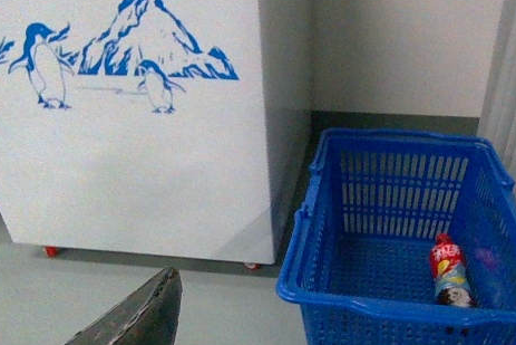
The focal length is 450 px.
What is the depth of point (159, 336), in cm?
8.8
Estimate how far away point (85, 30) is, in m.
0.610
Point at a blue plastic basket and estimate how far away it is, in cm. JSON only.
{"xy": [388, 190], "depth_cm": 90.1}
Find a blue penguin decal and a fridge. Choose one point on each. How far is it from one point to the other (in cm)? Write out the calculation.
Blue penguin decal: at (45, 65), depth ≈ 63.9 cm
Fridge: at (138, 42), depth ≈ 61.3 cm
Difference across the image ≈ 15.0 cm
Depth difference = 63.9 − 61.3 = 2.6 cm
Total distance = √(difference across the image² + depth difference²) = √(15.0² + 2.6²) = 15.2 cm
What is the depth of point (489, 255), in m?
0.712
